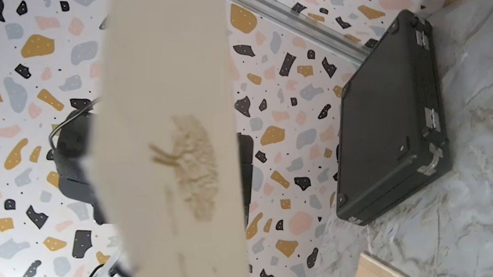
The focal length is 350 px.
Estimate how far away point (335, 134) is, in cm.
85.6
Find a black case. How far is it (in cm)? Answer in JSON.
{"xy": [393, 155], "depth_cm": 47.9}
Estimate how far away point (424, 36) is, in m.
0.564
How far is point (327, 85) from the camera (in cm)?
84.4
